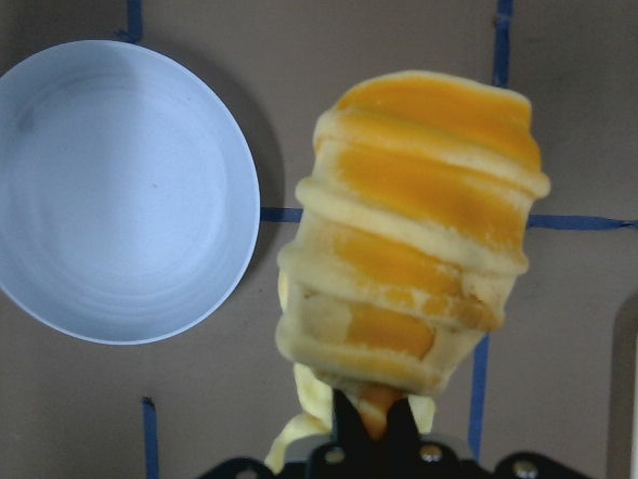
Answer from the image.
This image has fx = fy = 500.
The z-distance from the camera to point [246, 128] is 14 inches.
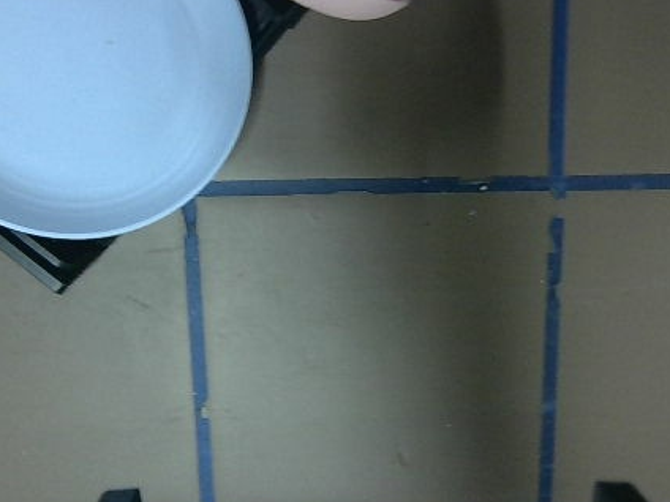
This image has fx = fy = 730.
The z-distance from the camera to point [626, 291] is 19 inches.
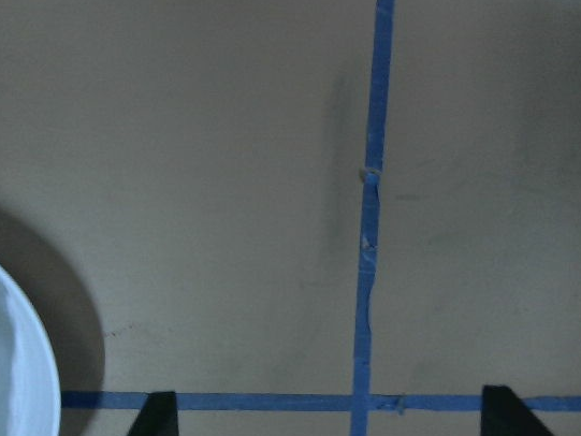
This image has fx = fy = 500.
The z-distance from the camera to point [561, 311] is 11 inches.
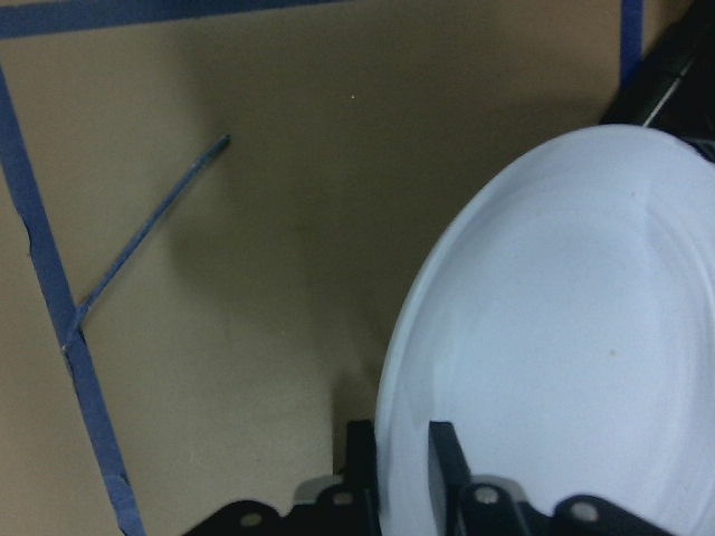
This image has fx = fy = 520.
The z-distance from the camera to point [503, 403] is 7 inches.
